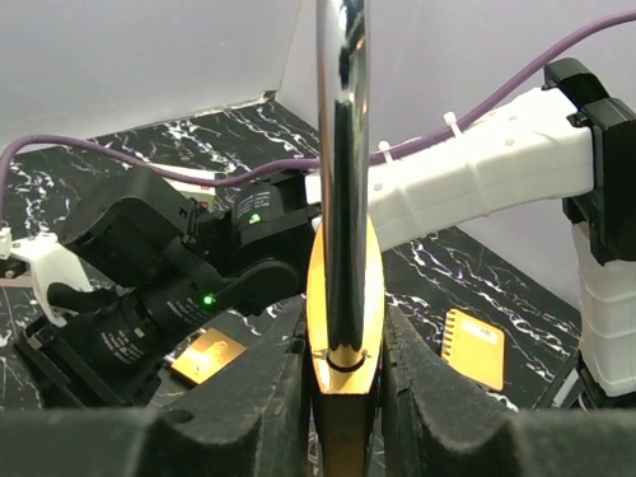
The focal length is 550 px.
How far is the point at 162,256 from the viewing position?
1.195 feet

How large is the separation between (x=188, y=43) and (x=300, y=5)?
252mm

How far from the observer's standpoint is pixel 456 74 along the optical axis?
863 mm

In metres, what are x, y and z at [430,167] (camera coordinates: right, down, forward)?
(0.071, -0.045, 0.344)

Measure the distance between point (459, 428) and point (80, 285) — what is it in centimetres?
41.4

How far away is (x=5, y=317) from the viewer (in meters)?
0.56

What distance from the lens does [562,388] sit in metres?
0.68

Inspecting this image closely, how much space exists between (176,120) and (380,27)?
378 millimetres

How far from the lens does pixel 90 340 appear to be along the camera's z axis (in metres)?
0.40

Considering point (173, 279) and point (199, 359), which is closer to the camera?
point (173, 279)

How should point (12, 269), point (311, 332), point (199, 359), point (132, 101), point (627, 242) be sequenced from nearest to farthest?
point (311, 332), point (627, 242), point (12, 269), point (199, 359), point (132, 101)

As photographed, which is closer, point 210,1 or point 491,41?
point 491,41

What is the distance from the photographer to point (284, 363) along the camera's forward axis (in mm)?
98

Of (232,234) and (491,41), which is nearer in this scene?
(232,234)

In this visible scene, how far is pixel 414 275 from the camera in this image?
0.78 metres

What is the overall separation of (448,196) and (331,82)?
0.28 meters

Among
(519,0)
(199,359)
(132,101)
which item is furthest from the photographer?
(132,101)

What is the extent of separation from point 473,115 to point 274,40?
0.76m

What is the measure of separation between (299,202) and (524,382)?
1.500ft

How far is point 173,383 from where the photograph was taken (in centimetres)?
54.8

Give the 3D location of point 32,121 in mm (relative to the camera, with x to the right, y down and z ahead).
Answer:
(-389, -160, 777)

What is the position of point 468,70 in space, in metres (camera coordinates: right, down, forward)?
(0.236, -0.262, 0.846)

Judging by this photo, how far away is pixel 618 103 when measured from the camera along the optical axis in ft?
1.06
